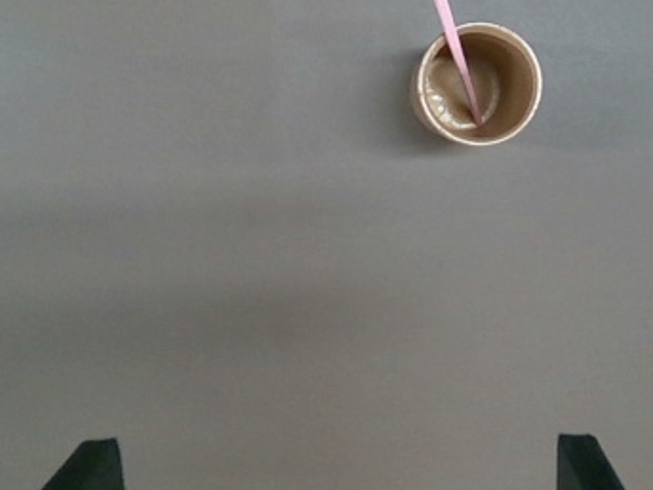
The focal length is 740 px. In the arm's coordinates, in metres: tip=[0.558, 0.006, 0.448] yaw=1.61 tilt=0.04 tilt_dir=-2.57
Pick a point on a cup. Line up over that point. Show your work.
Cup: pixel (505, 71)
Spot straight below the gripper: (381, 206)
Offset right in the picture ≈ 0.092 m
Offset up in the picture ≈ 0.105 m
Picture right, in the arm's axes = (cos(yaw), sin(yaw)) = (cos(1.61), sin(1.61)) = (-0.039, 0.999)
Picture up, in the arm's axes = (-sin(yaw), cos(yaw)) = (-0.999, -0.039)
Move = offset right × picture right + offset up × picture up = 0.092 × (-0.039, 0.999) + 0.105 × (-0.999, -0.039) = (-0.108, 0.088) m
Goal = tip + move = (0.558, 0.006) + (-0.108, 0.088) = (0.450, 0.094) m
Length of the move = √((-0.108)² + 0.088²) = 0.139 m
Already lined up (within 0.02 m)? 0.139 ≥ 0.02, so no
